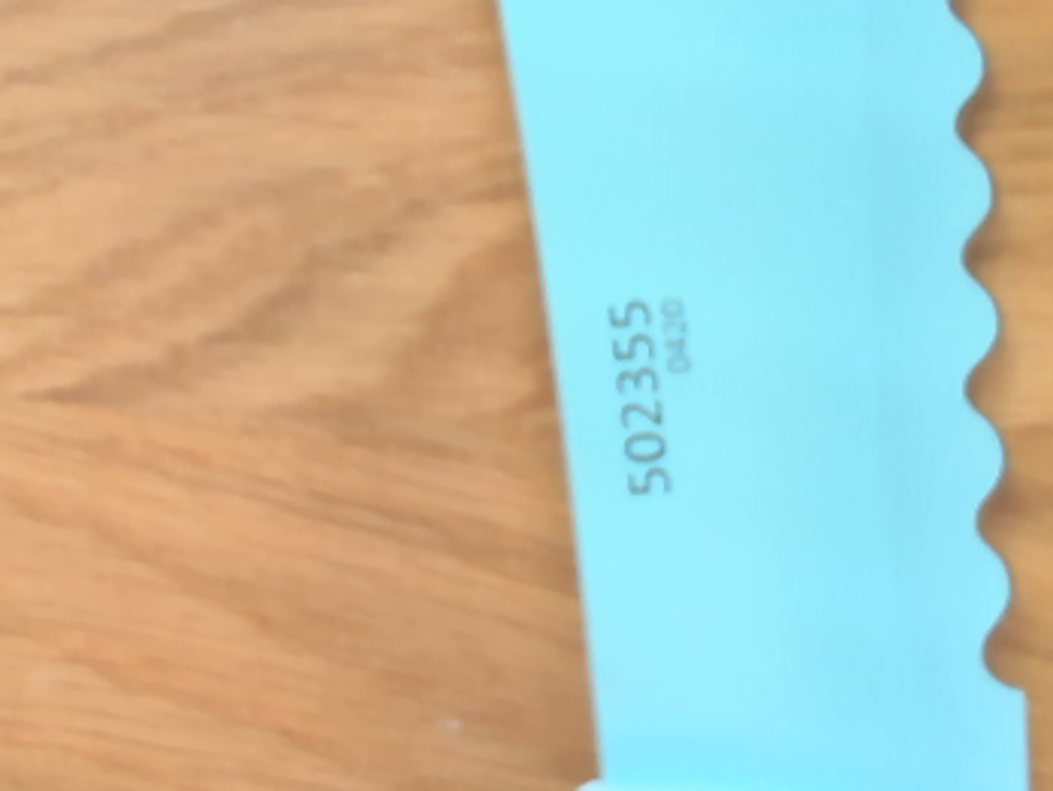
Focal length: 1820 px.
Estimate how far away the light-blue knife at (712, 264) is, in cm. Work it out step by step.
Physical size ≈ 3.2 cm
Edge pixels: (545, 280), (968, 240)
Size in pixels = sqrt((968 - 545)^2 + (280 - 240)^2) = 425 px
Distance = focal length * physical size / size in pixels = 1820 * 3.2 / 425 = 13.7 cm
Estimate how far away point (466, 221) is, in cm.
14.3
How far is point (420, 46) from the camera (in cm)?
14.3
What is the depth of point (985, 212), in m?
0.139
